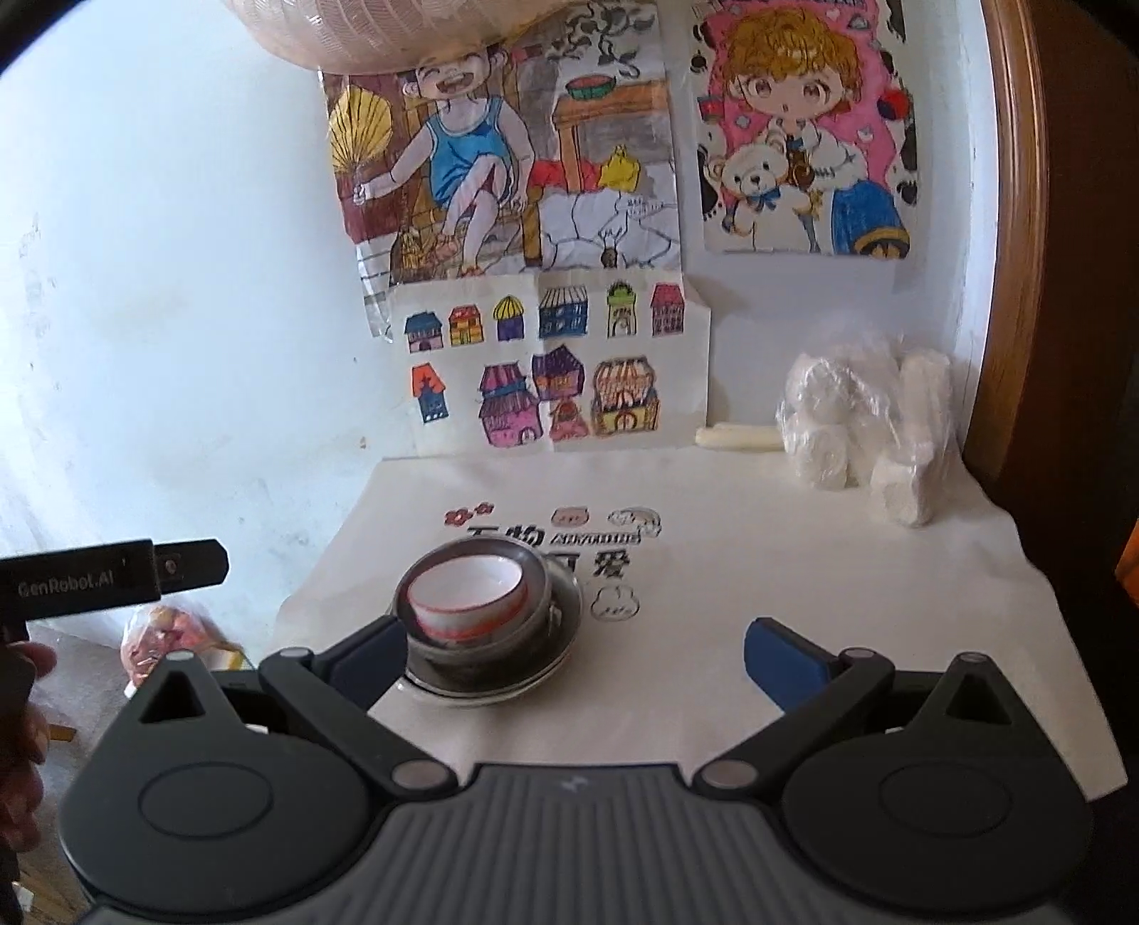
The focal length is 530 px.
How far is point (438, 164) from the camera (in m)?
0.476
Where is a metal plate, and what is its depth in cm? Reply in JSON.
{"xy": [480, 685], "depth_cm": 35.7}
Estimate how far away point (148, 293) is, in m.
0.564
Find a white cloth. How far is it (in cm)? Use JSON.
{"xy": [654, 685], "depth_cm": 37.5}
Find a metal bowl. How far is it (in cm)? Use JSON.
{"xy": [507, 637], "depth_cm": 35.9}
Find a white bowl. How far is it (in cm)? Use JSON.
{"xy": [468, 595], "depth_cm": 38.8}
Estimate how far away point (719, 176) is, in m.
0.469
